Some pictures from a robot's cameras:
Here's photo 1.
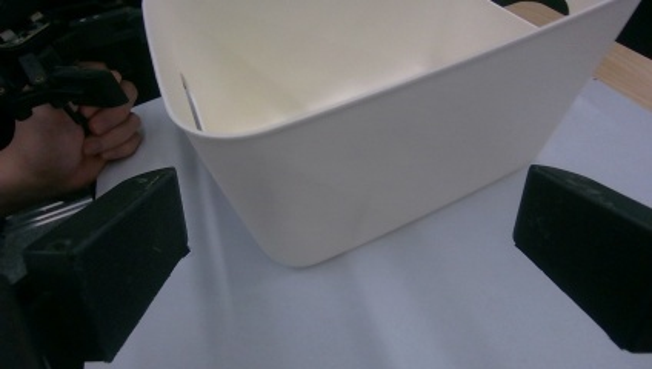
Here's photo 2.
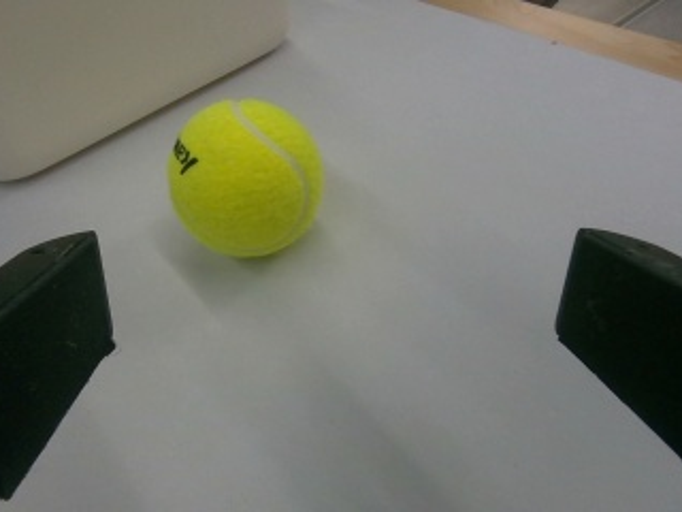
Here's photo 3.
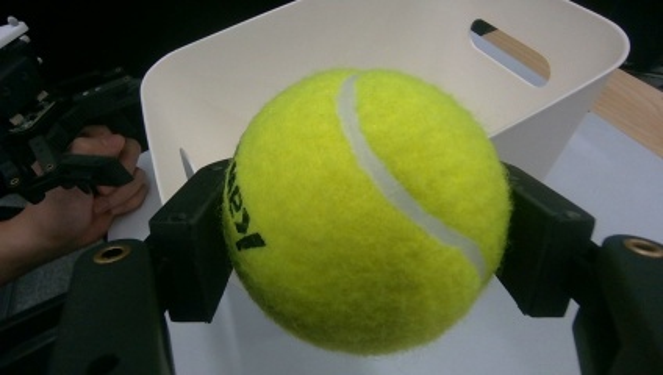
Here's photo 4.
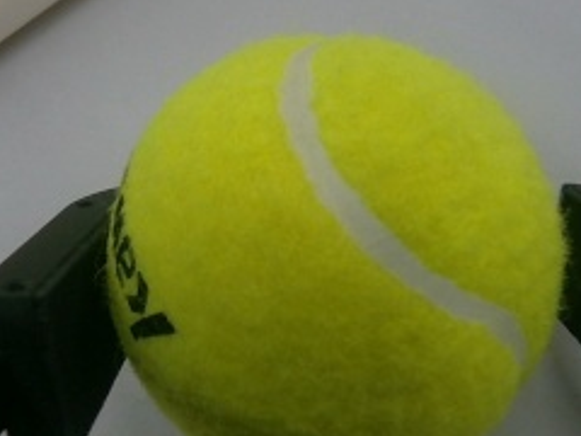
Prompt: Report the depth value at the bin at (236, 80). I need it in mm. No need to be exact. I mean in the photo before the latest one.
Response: roughly 275 millimeters

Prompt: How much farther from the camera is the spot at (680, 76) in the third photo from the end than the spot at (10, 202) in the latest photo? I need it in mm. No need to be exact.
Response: 204 millimeters

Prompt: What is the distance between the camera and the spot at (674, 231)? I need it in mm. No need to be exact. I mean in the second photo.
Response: roughly 224 millimeters

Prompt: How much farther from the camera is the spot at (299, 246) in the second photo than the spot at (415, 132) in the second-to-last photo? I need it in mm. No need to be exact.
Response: 157 millimeters

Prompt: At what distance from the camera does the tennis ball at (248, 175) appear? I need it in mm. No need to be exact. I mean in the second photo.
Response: roughly 170 millimeters

